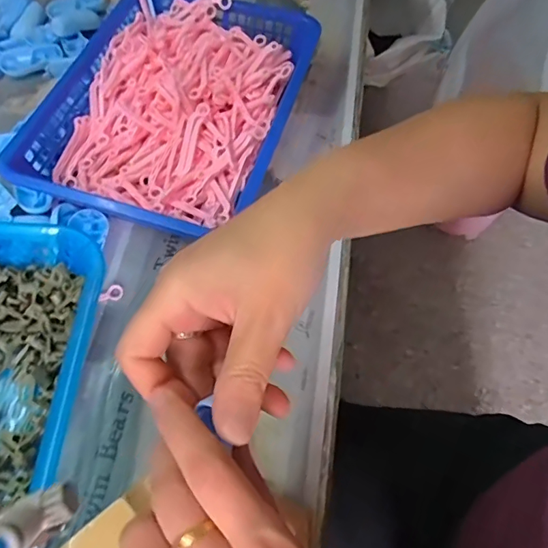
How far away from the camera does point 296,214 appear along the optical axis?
0.22 metres

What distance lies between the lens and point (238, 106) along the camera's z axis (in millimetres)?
440

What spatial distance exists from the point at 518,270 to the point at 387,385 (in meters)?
0.50

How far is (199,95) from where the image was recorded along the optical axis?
0.44 meters

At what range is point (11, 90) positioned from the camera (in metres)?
0.49

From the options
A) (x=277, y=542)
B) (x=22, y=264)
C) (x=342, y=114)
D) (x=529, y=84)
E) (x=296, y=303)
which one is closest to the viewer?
(x=277, y=542)

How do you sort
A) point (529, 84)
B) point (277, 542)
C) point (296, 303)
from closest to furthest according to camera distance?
point (277, 542), point (296, 303), point (529, 84)

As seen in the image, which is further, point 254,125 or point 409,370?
point 409,370

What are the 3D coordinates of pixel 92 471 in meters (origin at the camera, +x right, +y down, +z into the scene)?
(-0.132, 0.143, 0.327)

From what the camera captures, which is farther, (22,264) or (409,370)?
(409,370)

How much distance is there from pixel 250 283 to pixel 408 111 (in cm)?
107.8

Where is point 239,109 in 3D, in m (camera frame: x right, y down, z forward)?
(-0.033, -0.159, 0.440)

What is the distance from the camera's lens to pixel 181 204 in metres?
0.41

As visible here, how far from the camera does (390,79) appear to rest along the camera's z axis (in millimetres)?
1047

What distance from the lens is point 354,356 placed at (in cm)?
110.5

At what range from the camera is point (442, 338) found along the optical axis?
1162 millimetres

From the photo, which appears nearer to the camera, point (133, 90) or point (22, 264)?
point (22, 264)

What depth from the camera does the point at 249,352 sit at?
0.20 metres

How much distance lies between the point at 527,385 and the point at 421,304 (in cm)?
30.7

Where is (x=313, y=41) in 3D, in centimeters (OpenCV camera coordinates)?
(4.2, -24.4, 48.2)

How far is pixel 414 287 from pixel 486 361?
250mm

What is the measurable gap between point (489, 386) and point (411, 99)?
0.72m

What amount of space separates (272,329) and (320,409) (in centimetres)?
17.5
